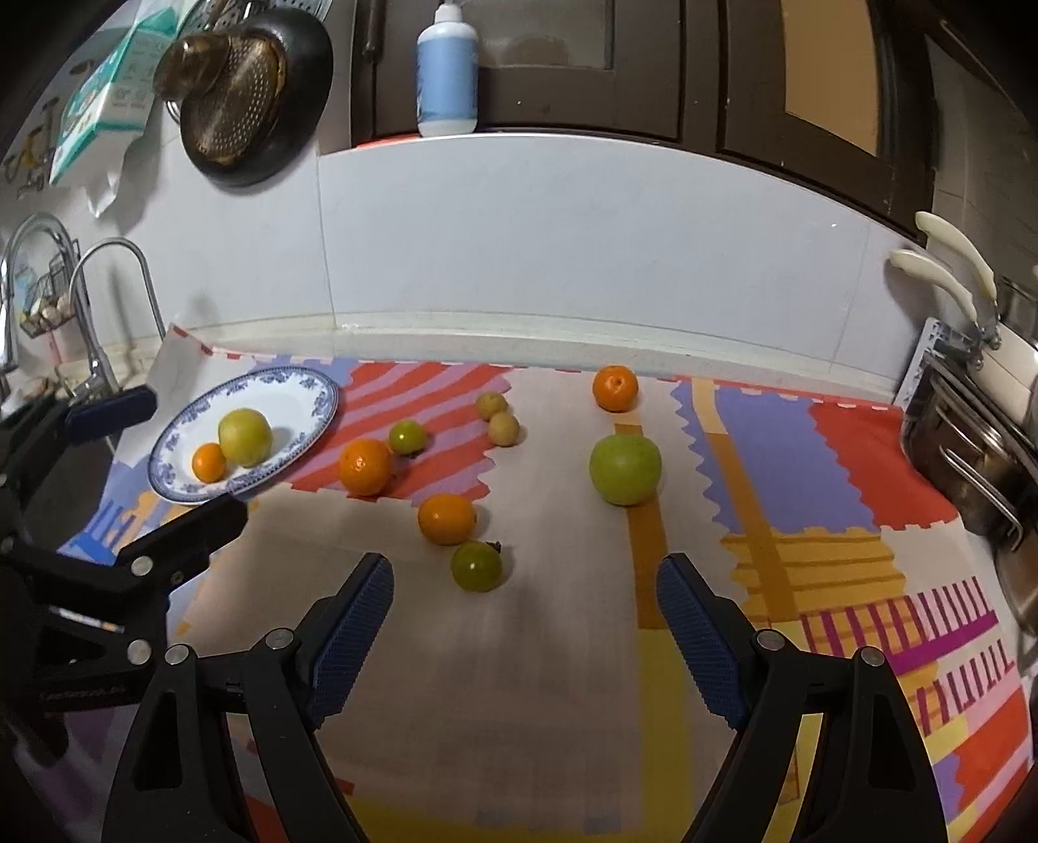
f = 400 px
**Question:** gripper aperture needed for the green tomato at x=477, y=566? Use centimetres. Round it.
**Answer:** 3

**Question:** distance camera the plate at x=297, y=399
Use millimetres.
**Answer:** 363

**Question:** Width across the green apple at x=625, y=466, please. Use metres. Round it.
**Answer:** 0.05

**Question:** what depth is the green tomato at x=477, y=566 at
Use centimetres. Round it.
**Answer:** 21

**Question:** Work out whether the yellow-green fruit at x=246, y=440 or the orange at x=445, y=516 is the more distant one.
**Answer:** yellow-green fruit

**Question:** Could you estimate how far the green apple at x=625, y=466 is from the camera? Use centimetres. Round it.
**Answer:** 25

